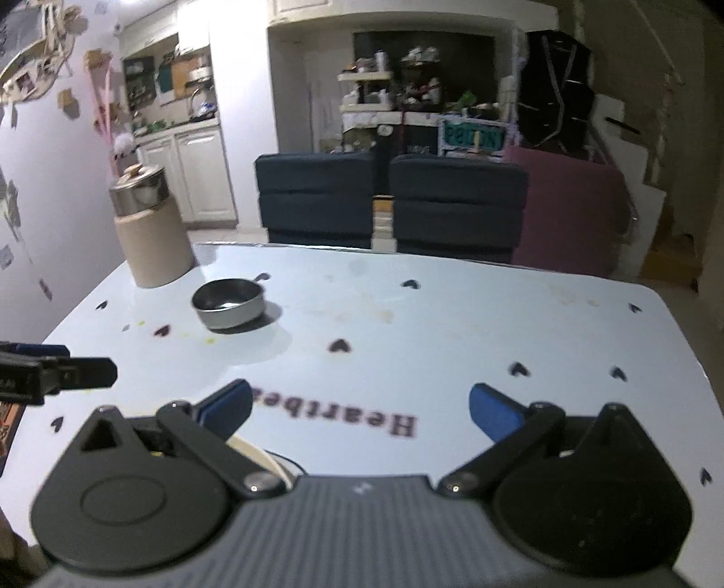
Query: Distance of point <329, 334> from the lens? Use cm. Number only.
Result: 49.5
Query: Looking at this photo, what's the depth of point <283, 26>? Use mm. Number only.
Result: 1495
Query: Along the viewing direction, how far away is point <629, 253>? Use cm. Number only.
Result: 180.5
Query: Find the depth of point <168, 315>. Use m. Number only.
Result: 0.546
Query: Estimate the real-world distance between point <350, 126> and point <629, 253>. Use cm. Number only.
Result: 211.3
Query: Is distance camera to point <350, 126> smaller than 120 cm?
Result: nope
